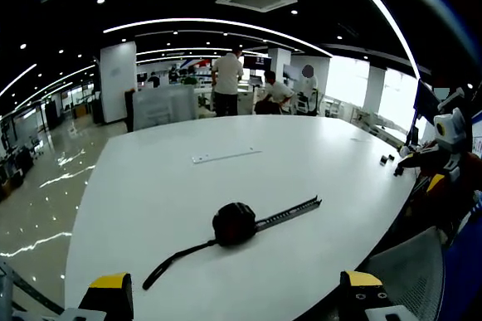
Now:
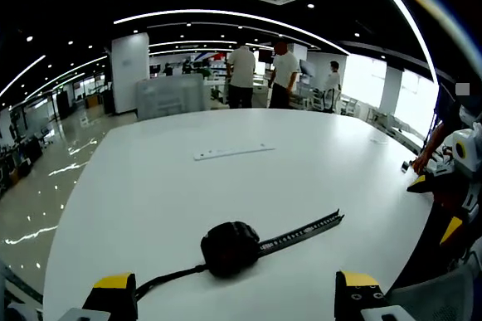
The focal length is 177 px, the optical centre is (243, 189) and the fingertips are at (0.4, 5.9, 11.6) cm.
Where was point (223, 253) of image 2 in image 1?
[230, 226]
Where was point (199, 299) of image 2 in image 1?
[210, 267]
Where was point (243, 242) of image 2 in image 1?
[245, 216]
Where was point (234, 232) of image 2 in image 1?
[238, 210]
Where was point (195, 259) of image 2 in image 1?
[206, 236]
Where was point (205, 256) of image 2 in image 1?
[215, 231]
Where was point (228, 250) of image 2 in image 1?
[234, 223]
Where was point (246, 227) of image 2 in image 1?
[246, 206]
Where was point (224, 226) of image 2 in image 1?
[229, 205]
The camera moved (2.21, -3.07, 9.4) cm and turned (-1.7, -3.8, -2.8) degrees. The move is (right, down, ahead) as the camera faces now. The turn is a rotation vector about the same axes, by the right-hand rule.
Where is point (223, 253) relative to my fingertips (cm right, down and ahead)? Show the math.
Same point in image 1: (230, 226)
Lens distortion: too large to triangulate
Estimated depth ≈ 23.3 cm
Right of the camera ≈ -2.8 cm
Down from the camera ≈ 8.9 cm
Offset = (right, down, depth) − fingertips = (-2.8, 8.9, 23.3) − (0.4, 5.9, 11.6) = (-3.2, 3.0, 11.7) cm
If I closed now, would that point be between the fingertips? no
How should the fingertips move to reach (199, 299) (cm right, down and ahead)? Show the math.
Same point in image 1: (210, 267)
Lens distortion: too large to triangulate
Estimated depth ≈ 22.4 cm
Right of the camera ≈ -6.6 cm
Down from the camera ≈ 16.6 cm
Offset = (right, down, depth) − fingertips = (-6.6, 16.6, 22.4) − (0.4, 5.9, 11.6) = (-7.0, 10.7, 10.8) cm
If I closed now, would that point be between the fingertips? no
